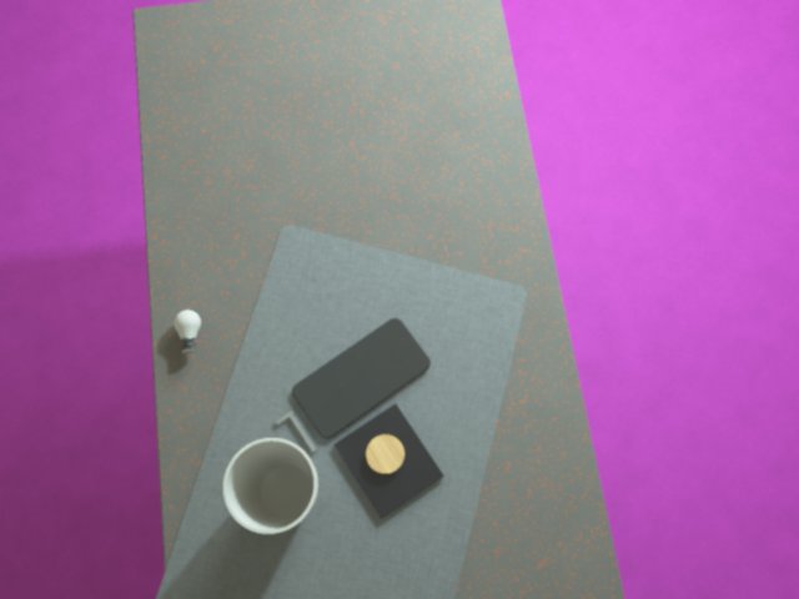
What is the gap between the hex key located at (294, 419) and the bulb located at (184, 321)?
0.13 meters
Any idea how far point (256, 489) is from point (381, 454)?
0.15 meters
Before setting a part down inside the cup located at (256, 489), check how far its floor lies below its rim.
0.13 meters
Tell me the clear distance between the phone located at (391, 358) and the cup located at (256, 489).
0.04 meters
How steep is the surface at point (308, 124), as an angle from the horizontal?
0 degrees
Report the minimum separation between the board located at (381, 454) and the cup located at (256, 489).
0.04 meters
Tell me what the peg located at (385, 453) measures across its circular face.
0.04 meters
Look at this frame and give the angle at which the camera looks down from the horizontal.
74 degrees
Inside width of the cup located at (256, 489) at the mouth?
0.09 meters
